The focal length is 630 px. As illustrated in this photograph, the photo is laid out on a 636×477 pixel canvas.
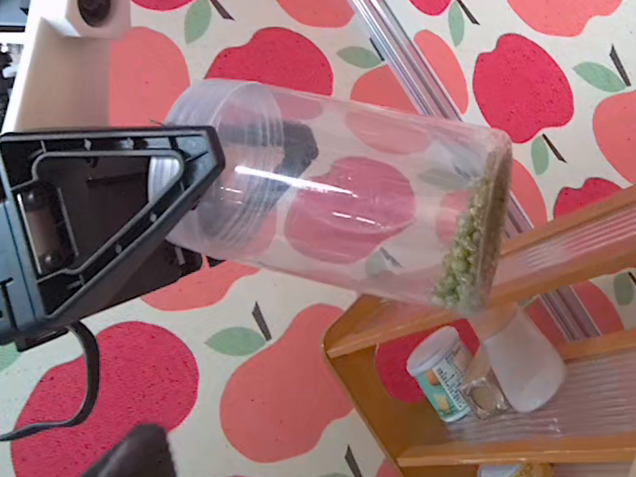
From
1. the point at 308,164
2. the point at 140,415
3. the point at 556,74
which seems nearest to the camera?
the point at 308,164

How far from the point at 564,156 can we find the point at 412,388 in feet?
1.067

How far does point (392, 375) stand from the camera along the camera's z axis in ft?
2.557

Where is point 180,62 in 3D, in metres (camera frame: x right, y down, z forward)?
(-0.180, -0.225, 0.869)

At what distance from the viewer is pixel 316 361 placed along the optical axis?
0.865 meters

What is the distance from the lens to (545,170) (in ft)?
2.649

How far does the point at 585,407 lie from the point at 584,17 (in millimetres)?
366

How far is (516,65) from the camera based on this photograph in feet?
2.437

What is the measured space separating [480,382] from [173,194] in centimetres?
51.6

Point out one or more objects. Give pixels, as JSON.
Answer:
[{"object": "clear plastic cylinder jar", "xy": [348, 201]}]

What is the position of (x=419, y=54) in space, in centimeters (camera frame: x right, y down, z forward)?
(15.6, -26.2, 91.6)

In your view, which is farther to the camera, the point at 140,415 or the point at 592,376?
the point at 140,415

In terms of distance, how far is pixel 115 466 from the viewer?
3.91 inches

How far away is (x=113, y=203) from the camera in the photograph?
0.770 ft

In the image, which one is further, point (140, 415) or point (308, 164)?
point (140, 415)

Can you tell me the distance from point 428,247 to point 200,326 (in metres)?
0.671

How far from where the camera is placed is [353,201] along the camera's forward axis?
205 millimetres

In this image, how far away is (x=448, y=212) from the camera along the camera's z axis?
195mm
